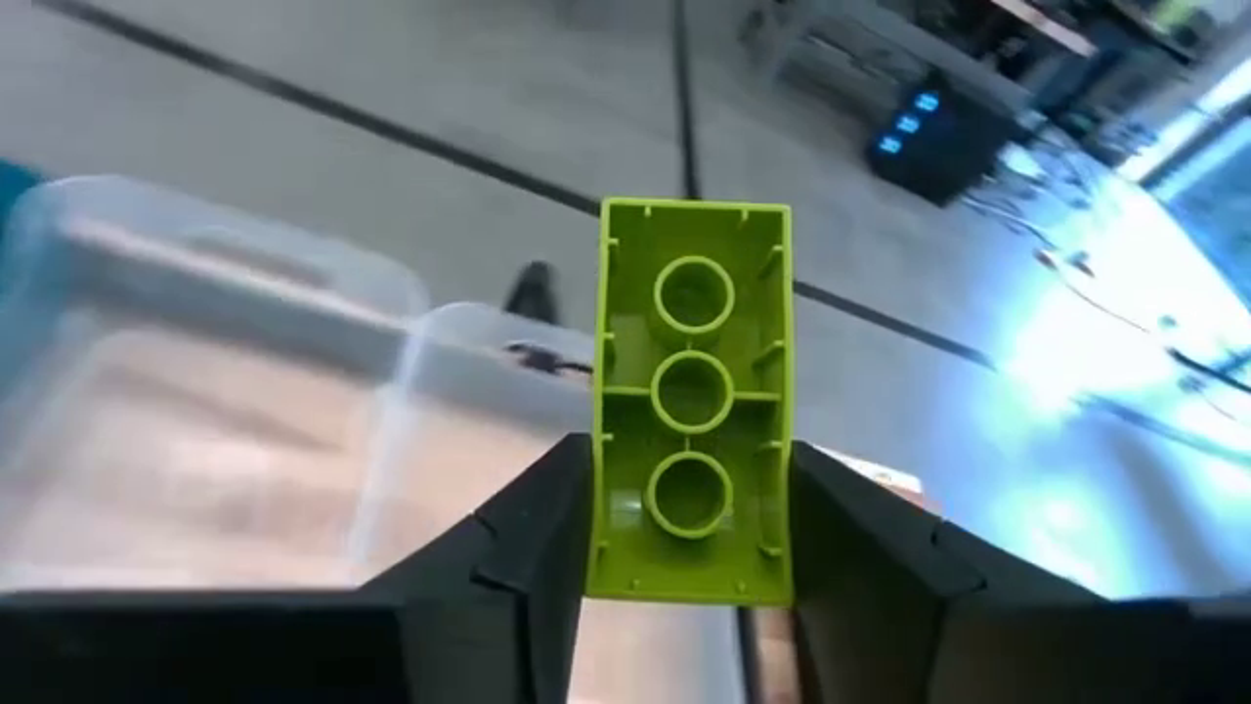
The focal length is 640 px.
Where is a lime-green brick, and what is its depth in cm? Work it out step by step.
Position in the image: (692, 321)
Edges: (688, 600), (702, 201)
Size in the image = sqrt((702 - 688)^2 + (600 - 201)^2) = 399 px
Actual size: about 6.5 cm
Distance from the camera = focal length * actual size / size in the image = 640 * 6.5 / 399 = 10.4 cm
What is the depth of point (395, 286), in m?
0.30
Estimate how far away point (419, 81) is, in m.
1.98
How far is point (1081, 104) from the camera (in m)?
3.89
